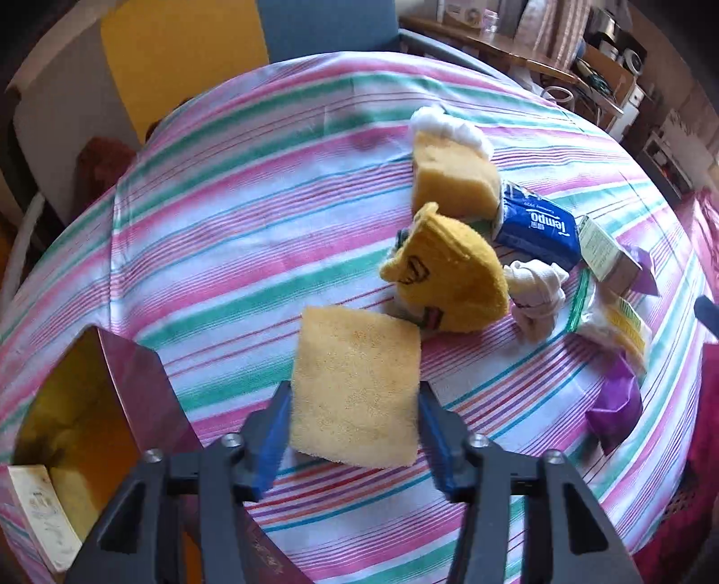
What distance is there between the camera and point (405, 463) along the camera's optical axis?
10.0 cm

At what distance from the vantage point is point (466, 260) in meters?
0.10

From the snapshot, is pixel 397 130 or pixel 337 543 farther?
pixel 397 130

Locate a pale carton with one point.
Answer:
[40, 512]

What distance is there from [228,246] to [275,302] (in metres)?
0.06

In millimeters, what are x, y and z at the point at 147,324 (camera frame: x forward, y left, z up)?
(156, 146, -8)

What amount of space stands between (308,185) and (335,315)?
0.13 metres

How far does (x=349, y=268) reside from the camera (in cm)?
17.2

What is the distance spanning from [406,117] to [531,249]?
16.9 centimetres

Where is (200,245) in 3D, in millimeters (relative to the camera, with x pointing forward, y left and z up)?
(178, 114, 51)

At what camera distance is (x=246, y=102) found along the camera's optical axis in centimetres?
19.0

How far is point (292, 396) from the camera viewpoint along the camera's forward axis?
0.360 ft

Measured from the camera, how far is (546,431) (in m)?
0.13

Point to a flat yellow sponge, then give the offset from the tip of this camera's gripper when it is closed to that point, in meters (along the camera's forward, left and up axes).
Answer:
(354,386), offset (-0.019, -0.001, 0.005)

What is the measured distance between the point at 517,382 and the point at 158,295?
250 mm

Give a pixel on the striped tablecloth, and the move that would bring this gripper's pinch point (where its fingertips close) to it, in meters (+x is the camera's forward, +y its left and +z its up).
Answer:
(252, 234), offset (0.050, 0.071, 0.091)

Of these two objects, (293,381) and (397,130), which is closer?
(293,381)

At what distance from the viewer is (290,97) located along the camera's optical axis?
194mm

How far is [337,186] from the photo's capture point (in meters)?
0.20

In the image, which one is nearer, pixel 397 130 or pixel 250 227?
pixel 250 227
